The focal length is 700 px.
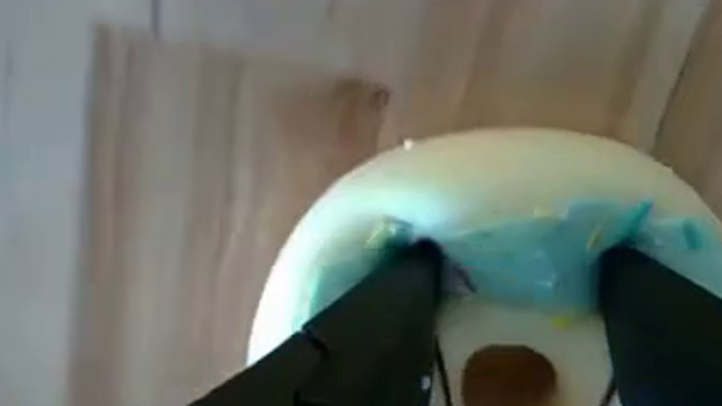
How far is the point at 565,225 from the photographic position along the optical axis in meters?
0.09

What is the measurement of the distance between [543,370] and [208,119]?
64 millimetres

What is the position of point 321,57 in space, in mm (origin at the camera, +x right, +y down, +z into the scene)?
(-6, -22, 105)

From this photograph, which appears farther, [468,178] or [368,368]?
[468,178]

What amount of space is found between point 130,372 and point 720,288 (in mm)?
99

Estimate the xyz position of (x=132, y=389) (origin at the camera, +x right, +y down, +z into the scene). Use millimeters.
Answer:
(-39, 32, 131)

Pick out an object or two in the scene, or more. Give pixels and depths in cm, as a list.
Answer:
- teal-green iced donut (509, 199): 9.2 cm

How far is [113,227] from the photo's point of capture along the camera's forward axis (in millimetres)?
117

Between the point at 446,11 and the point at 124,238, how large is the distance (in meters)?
0.06

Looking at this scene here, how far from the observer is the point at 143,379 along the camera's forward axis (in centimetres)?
13.1

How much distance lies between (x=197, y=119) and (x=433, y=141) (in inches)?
1.41

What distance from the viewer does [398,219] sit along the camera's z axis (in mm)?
96

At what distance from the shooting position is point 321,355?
0.07m

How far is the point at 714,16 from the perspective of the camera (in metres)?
0.10

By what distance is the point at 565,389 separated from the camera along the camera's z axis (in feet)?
0.35

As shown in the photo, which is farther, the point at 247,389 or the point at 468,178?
the point at 468,178

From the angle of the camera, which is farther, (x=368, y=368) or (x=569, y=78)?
(x=569, y=78)

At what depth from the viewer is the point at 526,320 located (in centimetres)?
10.0
